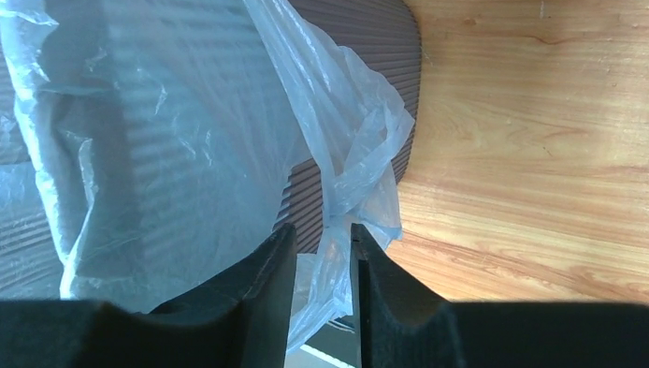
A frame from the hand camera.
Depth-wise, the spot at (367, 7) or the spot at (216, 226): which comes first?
the spot at (216, 226)

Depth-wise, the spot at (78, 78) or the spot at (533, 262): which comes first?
the spot at (78, 78)

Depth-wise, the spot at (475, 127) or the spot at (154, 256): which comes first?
the spot at (154, 256)

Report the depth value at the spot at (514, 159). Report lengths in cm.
about 31.9 cm

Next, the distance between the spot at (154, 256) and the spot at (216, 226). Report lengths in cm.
about 2.3 cm

